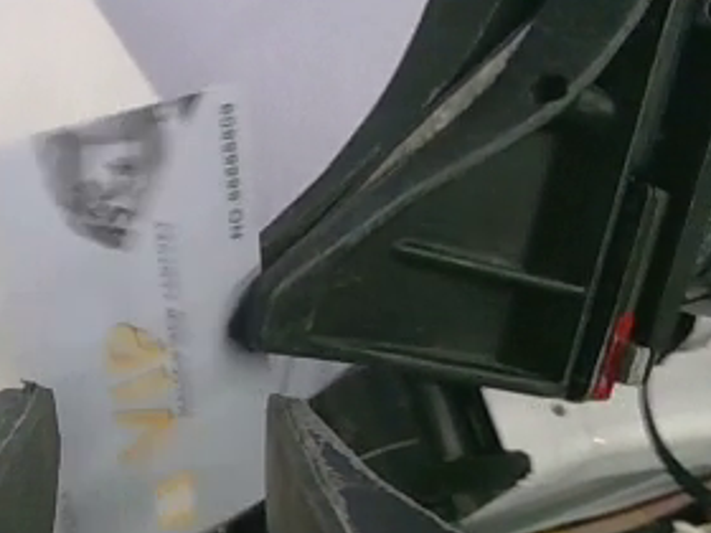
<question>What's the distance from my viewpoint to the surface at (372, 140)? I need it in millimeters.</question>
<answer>210 mm</answer>
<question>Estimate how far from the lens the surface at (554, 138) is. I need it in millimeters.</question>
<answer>211 mm</answer>
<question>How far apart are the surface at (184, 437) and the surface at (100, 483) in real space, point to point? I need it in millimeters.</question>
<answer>17 mm</answer>
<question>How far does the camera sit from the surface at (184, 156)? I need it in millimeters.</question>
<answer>159 mm</answer>
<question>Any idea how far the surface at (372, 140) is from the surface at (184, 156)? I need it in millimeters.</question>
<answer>60 mm</answer>
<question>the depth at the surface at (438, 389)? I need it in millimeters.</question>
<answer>449 mm</answer>
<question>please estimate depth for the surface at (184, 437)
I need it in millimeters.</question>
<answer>171 mm</answer>
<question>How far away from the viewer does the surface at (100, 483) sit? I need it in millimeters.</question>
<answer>163 mm</answer>
